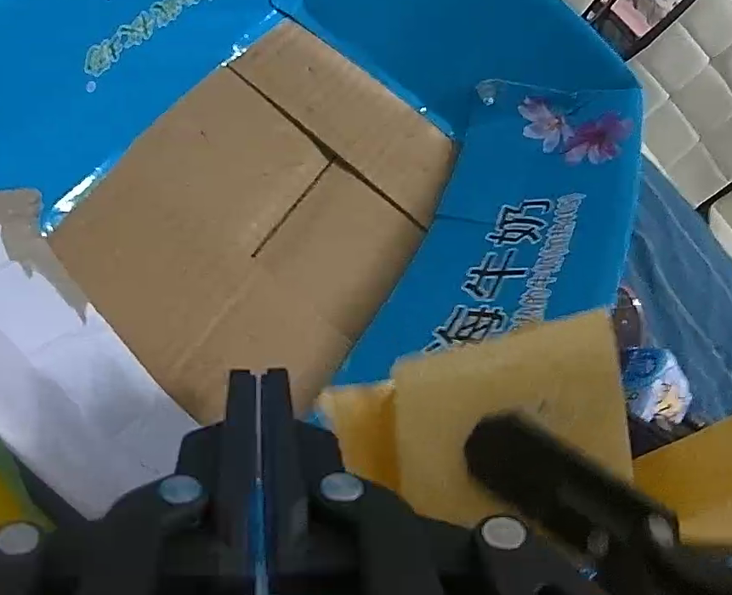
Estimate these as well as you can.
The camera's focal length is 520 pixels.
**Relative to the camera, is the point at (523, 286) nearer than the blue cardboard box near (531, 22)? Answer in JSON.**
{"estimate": true}

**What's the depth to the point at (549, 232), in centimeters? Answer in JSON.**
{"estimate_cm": 25.8}

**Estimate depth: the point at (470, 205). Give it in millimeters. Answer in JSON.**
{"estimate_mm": 302}

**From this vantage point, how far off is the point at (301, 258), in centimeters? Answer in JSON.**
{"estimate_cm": 27.4}

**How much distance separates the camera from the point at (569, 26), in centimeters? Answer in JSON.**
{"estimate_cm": 28.0}

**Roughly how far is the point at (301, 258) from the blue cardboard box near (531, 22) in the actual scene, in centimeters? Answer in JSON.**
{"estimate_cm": 20.7}

